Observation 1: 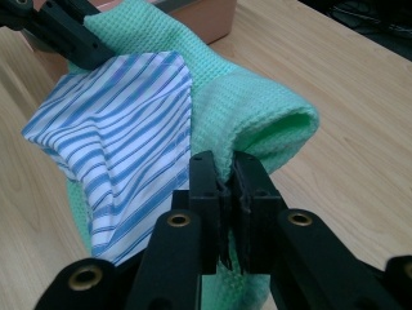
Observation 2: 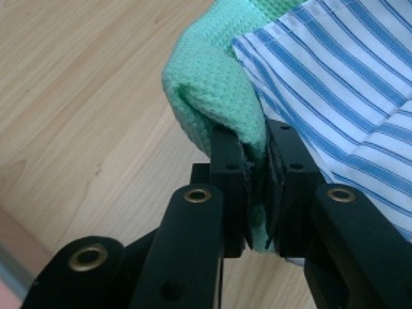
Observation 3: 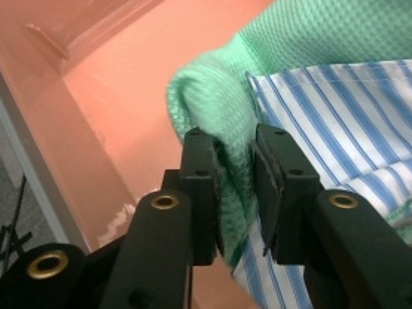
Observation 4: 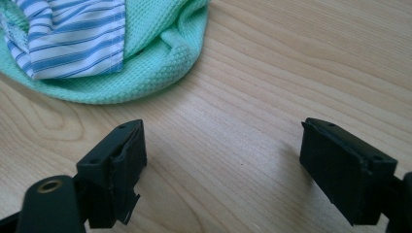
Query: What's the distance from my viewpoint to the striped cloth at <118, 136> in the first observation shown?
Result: Maybe 0.145 metres.
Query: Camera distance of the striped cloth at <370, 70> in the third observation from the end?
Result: 0.112 metres, roughly.
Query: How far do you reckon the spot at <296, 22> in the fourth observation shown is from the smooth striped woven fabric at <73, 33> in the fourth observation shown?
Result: 0.149 metres or so.
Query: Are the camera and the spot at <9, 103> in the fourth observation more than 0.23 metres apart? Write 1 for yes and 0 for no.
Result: 0
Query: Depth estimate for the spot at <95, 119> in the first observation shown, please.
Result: 0.151 metres or so.
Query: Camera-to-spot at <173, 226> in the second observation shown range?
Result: 0.064 metres, roughly.
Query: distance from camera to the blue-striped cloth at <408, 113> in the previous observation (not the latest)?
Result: About 0.116 metres from the camera.
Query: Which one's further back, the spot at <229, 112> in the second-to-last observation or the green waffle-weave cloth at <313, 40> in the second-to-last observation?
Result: The green waffle-weave cloth at <313, 40> in the second-to-last observation is farther.
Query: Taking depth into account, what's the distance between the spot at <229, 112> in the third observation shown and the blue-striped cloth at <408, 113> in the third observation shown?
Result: Around 0.071 metres, point to point.
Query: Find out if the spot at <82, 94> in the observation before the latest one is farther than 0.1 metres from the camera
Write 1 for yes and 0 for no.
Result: 1
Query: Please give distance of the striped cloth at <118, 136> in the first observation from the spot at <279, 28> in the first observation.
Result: roughly 0.355 metres
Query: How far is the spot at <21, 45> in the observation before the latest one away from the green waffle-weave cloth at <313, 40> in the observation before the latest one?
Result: It's about 0.185 metres.
